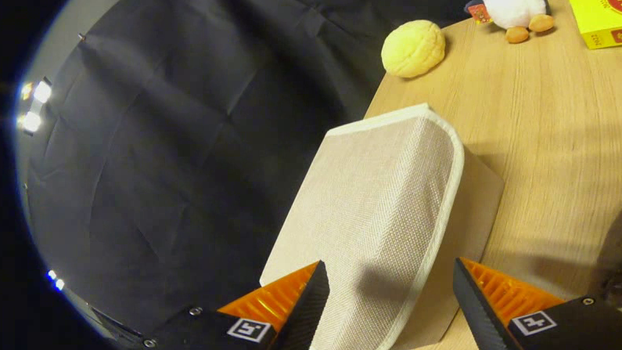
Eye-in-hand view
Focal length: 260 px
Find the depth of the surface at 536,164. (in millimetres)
I'd estimate 214 millimetres.
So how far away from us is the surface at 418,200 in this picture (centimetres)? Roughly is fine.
Somewhere near 17 centimetres.
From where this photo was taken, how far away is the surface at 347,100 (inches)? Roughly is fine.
It's 41 inches away.
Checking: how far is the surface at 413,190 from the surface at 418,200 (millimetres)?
About 9 millimetres apart.
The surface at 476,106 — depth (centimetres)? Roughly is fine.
It's roughly 34 centimetres from the lens.
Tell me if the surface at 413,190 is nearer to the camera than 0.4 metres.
yes
